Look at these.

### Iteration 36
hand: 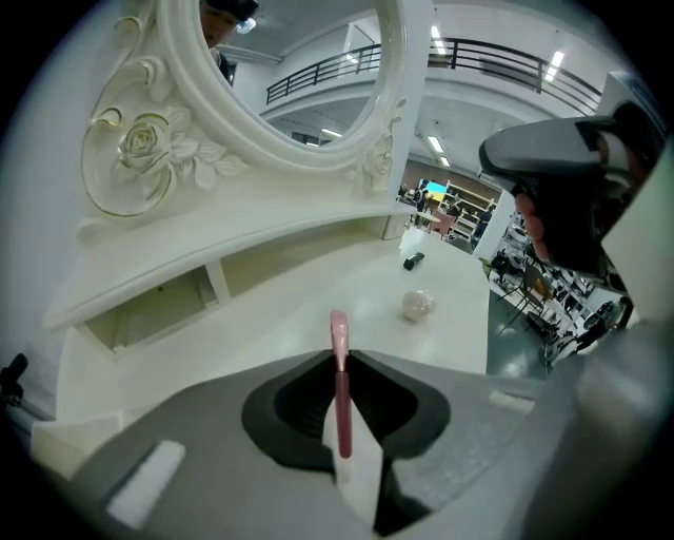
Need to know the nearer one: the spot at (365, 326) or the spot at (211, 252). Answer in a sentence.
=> Of the spot at (365, 326) and the spot at (211, 252), the one in front from the camera's view is the spot at (211, 252).
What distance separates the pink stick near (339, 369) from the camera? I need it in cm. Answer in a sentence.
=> The estimated depth of the pink stick near (339, 369) from the camera is 9.6cm.
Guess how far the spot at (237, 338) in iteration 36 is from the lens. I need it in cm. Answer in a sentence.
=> By my estimate, the spot at (237, 338) in iteration 36 is 14.0cm from the camera.

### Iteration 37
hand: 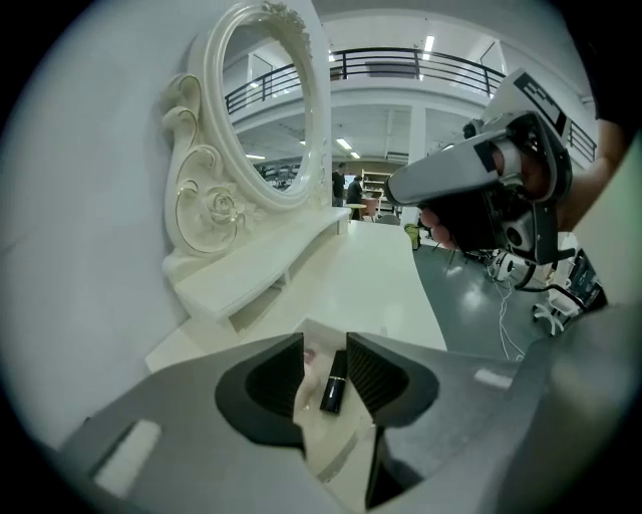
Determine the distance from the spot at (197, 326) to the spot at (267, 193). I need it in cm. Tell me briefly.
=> The spot at (197, 326) and the spot at (267, 193) are 31.7cm apart.
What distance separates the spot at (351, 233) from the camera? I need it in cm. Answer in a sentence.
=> In this image, the depth of the spot at (351, 233) is roughly 66.5cm.
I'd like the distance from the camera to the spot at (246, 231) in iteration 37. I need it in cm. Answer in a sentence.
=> The spot at (246, 231) in iteration 37 has a depth from the camera of 30.9cm.
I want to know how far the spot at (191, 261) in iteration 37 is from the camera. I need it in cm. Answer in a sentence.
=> The spot at (191, 261) in iteration 37 lies at roughly 20.0cm from the camera.
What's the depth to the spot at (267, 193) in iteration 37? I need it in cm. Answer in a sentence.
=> Relative to the camera, the spot at (267, 193) in iteration 37 sits at a depth of 33.5cm.
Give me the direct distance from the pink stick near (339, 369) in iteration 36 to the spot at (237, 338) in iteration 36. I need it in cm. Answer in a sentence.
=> The Euclidean distance from the pink stick near (339, 369) in iteration 36 to the spot at (237, 338) in iteration 36 measures 11.3cm.
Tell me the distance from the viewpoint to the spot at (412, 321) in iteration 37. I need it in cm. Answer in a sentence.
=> From where the picture was taken, the spot at (412, 321) in iteration 37 is about 24.0cm away.
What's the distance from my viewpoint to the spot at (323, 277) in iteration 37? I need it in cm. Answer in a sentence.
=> The estimated depth of the spot at (323, 277) in iteration 37 from the camera is 36.7cm.
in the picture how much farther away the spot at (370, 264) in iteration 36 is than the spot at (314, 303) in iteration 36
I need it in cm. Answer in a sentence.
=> Behind the spot at (314, 303) in iteration 36, at a greater camera distance, sits the spot at (370, 264) in iteration 36, by 10.6cm.
